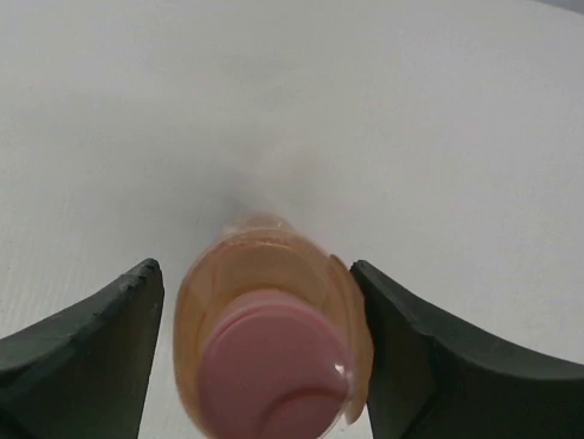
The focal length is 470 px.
What's the depth to the spot at [144, 333]?
A) 0.13 meters
B) 0.27 meters
A)
Which lies at a shorter distance from the camera: the spot at [143, 270] or the spot at [517, 84]?
A) the spot at [143, 270]
B) the spot at [517, 84]
A)
Give the depth of the spot at [49, 183] relative to the camera.
A) 0.50 meters
B) 0.28 meters
C) 0.15 meters
B)
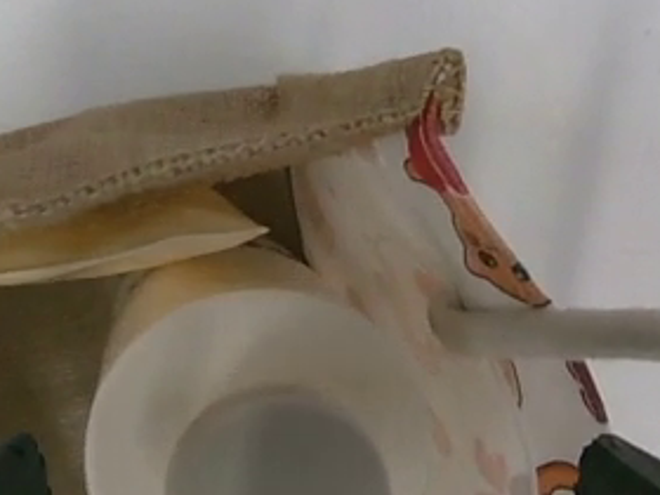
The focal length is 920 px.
What's the depth to the spot at [338, 29]?
A) 0.16 meters
B) 0.30 meters
B)
Which lies at a shorter distance from the camera: the spot at [22, 491] or the spot at [324, 418]?
A) the spot at [324, 418]
B) the spot at [22, 491]
B)
Give the depth of the spot at [408, 69] relative to the camera.
A) 0.16 meters
B) 0.22 meters
A)
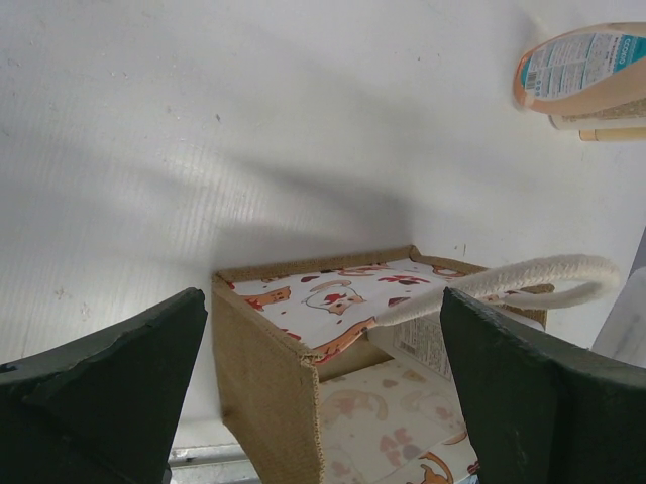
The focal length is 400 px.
What's the depth to the spot at [402, 387]?
A) 0.18 meters
B) 0.09 meters
C) 0.38 meters
C)
Which lies at a shorter distance from the camera: the spot at [62, 430] or the spot at [105, 246]?
A) the spot at [105, 246]
B) the spot at [62, 430]
B)
Give the depth of the spot at [467, 80] relative to the camera.
A) 0.42 meters
B) 0.20 meters
C) 0.88 meters
A)
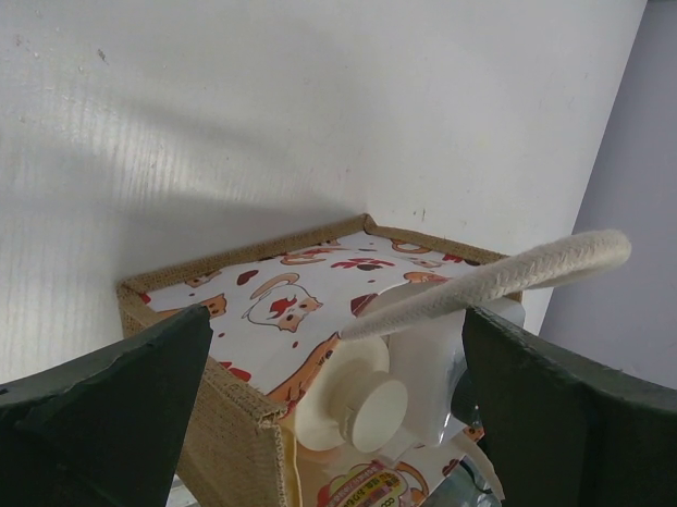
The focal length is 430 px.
What's the depth to the spot at [483, 94]?
A) 0.75 meters
B) 0.47 meters
B)
Which lies at a shorter distance from the camera: the spot at [567, 394] or the spot at [50, 301]?
A) the spot at [50, 301]
B) the spot at [567, 394]
B)
Give the depth of the spot at [626, 63] relative to the camera.
A) 0.75 meters
B) 0.34 meters
A)
